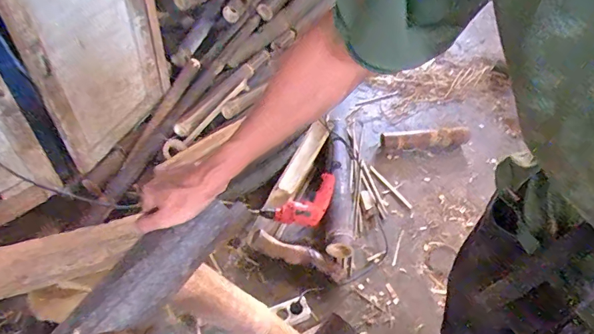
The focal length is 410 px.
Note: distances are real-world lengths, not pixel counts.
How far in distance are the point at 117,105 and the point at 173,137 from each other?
0.198m

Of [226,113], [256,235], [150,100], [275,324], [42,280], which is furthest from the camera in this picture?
[226,113]

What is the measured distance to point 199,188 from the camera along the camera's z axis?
0.483 metres

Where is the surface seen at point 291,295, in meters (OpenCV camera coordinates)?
(-0.014, 0.368, 1.186)

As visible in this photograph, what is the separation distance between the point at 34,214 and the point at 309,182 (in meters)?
0.829

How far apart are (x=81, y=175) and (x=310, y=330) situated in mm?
854

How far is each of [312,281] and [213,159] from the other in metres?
0.822

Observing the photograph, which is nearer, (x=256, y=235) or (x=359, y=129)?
(x=256, y=235)

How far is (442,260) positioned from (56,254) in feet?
3.510

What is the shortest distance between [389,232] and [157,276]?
969 millimetres

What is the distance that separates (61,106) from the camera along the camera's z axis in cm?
119.3

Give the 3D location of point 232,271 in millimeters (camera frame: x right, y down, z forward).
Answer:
(-187, 303, 1203)

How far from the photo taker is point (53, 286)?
990 millimetres

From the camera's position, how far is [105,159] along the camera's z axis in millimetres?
1371

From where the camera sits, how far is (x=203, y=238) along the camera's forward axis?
514 mm

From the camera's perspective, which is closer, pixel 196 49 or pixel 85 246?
pixel 85 246

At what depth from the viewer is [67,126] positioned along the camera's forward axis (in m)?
1.221

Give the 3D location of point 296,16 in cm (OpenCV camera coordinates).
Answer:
(-0.2, -73.0, 200.9)

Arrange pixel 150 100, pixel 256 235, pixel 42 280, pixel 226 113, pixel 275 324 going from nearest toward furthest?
pixel 275 324 → pixel 42 280 → pixel 256 235 → pixel 150 100 → pixel 226 113

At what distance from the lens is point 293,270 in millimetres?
1209

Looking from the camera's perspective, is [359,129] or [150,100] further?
[359,129]

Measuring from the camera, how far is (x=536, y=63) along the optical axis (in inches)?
9.49

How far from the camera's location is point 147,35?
1322 mm
